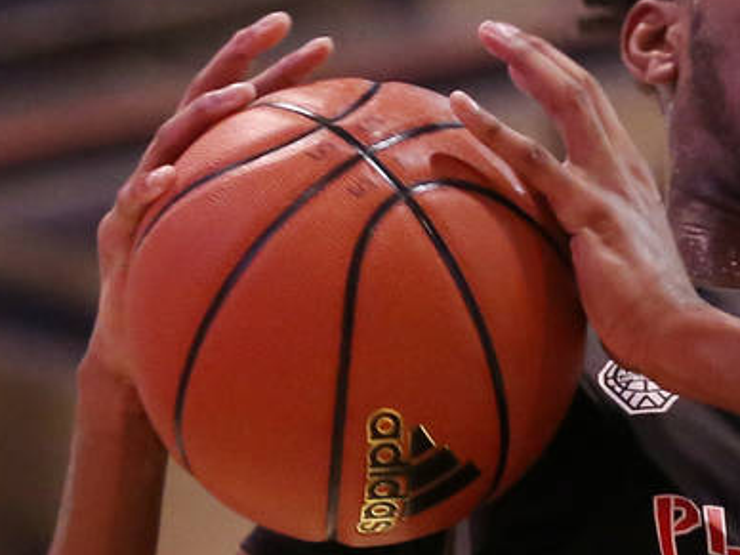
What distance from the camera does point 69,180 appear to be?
1588cm

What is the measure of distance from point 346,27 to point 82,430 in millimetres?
11926

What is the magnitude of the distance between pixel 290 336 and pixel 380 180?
0.20 m

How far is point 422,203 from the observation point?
465 cm

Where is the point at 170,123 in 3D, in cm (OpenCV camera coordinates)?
(-19, -15, 496)

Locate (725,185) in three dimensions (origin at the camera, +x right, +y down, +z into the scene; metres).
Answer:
(0.37, -0.10, 5.51)

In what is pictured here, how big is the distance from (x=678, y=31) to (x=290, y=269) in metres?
1.36

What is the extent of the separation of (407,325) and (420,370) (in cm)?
4

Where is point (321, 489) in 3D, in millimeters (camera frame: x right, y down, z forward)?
(-43, 186, 4616)

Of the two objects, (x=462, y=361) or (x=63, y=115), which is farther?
(x=63, y=115)

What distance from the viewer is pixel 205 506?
15.5m

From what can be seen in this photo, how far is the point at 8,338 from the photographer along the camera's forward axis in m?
19.7

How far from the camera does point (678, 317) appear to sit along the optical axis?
447cm

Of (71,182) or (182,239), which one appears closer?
(182,239)

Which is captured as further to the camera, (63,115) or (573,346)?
(63,115)

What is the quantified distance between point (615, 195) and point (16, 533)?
2085 centimetres

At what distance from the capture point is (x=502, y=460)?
4.65m

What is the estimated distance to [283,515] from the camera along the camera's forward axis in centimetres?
471

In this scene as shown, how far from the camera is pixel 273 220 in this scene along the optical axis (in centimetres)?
462

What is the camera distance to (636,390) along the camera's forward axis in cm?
489

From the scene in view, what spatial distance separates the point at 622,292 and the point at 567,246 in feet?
0.94
